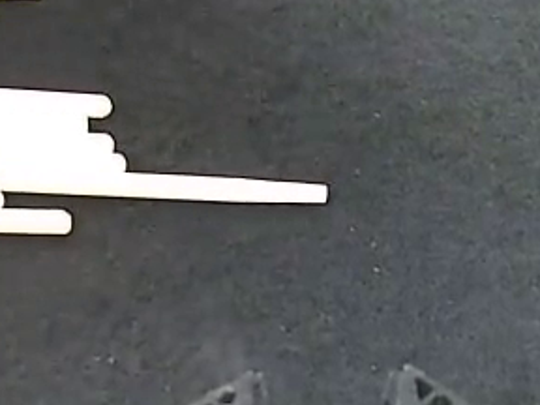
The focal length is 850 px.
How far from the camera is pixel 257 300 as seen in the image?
0.196 metres

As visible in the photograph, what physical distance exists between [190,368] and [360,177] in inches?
2.52

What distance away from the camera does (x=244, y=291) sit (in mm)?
196

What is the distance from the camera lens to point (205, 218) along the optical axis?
0.204 metres

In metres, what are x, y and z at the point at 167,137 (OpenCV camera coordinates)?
(-0.025, -0.016, 0.213)

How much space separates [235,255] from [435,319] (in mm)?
50

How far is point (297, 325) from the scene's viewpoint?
7.64 inches

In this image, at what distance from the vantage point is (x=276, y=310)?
0.641 ft

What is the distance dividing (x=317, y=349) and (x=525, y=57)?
103 mm

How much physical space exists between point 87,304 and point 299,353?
48mm

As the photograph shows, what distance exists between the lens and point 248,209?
206 mm

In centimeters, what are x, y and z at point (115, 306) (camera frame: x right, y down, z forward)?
(-3.4, 2.3, 19.2)

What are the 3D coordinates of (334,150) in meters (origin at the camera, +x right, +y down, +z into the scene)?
(0.016, -0.013, 0.215)

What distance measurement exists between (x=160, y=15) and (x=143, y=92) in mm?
24

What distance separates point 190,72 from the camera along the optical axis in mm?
222

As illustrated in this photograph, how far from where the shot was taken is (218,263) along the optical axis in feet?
0.652

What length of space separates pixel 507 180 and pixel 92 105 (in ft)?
0.346

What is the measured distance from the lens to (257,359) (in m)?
0.190
